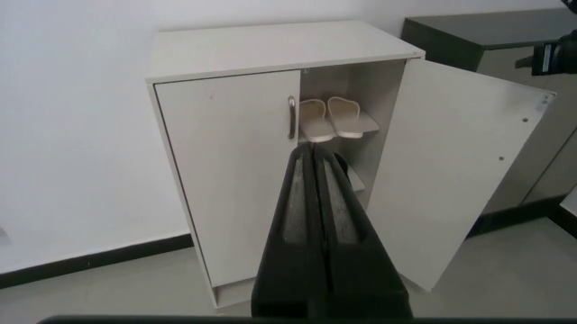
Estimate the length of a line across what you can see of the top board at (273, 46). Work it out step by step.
True size ~ 48.2 cm
Edge pixels: (151, 58), (392, 35)
Size in pixels = sqrt((392 - 151)**2 + (58 - 35)**2) = 242 px
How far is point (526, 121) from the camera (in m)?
0.50
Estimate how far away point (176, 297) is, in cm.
94.4
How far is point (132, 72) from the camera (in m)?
0.67
